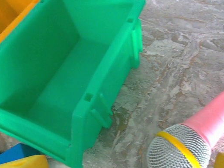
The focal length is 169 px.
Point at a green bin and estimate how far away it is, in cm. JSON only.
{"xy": [56, 81], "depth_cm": 23.3}
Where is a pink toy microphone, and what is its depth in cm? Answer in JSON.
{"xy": [181, 155], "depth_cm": 12.8}
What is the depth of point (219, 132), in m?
0.147
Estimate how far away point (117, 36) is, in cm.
15.8
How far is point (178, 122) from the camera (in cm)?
19.5
